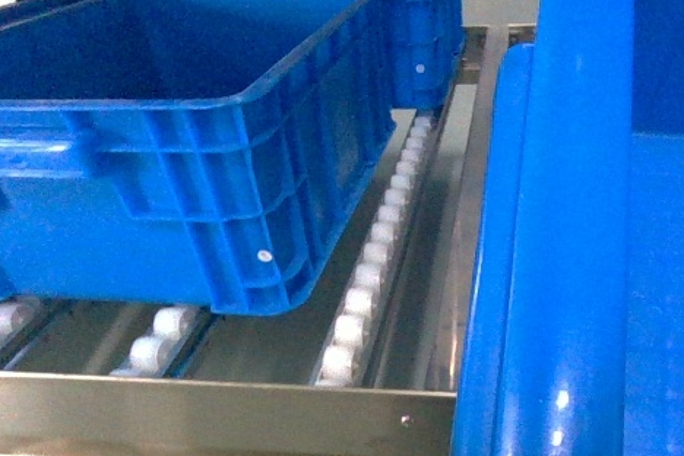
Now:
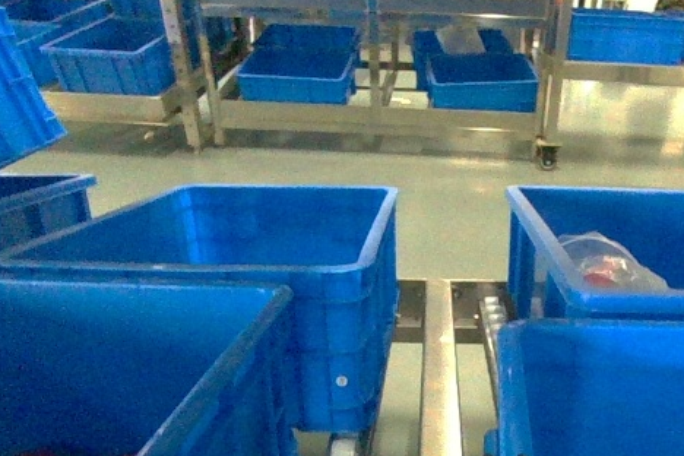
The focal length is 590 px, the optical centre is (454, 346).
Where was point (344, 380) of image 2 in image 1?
[421, 68]
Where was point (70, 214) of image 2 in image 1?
out of view
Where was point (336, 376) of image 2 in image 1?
[416, 64]
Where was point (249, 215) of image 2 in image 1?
out of view
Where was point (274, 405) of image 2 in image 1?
[372, 60]
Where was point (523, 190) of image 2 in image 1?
out of view
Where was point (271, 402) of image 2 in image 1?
[370, 54]
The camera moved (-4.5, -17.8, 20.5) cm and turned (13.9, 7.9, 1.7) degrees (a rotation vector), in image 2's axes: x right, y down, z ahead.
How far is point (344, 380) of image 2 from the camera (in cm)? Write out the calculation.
Match in image 1: (421, 68)
Lens distortion: small
Corrected for the turn = (421, 68) rotated by (-13.9, -7.9, -1.7) degrees = (338, 227)
Parallax in y = 227 − 380 = -153 px
Pixels from centre = 227 − 346 = -119 px
Depth = (focal length × move down − pixels from centre × move ahead) ÷ parallax = (590 × (-17.8) − (-119) × 20.5) ÷ (-153) = (-10502 − (-2439.5)) ÷ (-153) = -8062.5 ÷ (-153) = 52.7 cm
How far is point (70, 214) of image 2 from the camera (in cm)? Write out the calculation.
Match in image 1: out of view, so can't triangulate
Depth by eye ≈ 78.9 cm
